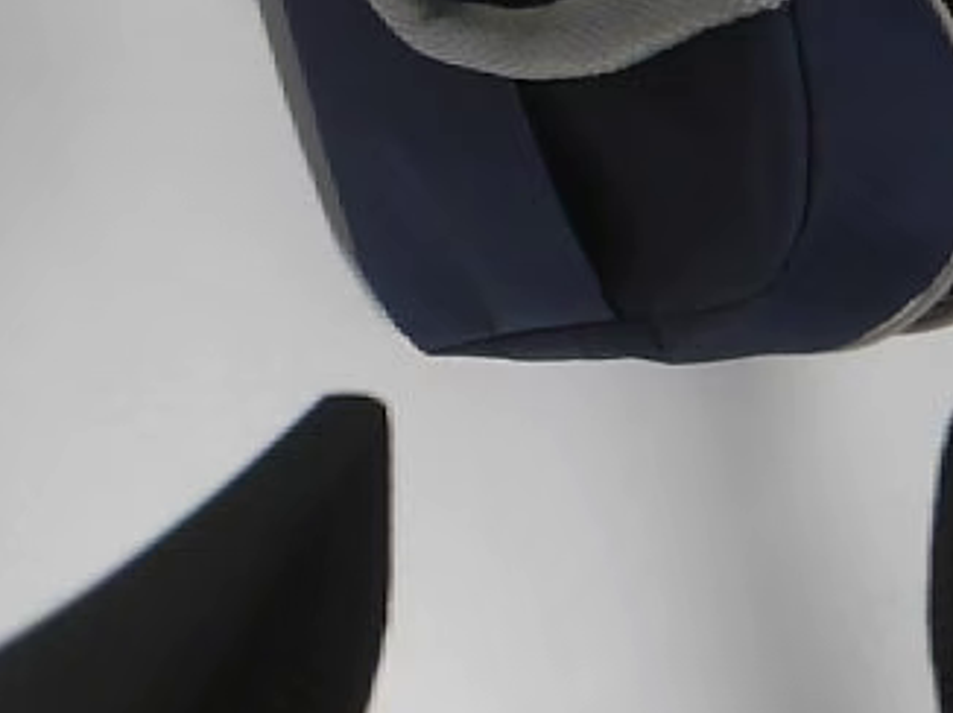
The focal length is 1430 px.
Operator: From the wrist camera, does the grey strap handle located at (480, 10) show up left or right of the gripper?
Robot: left
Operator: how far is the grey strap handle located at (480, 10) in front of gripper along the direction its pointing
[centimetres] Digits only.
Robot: 18.2
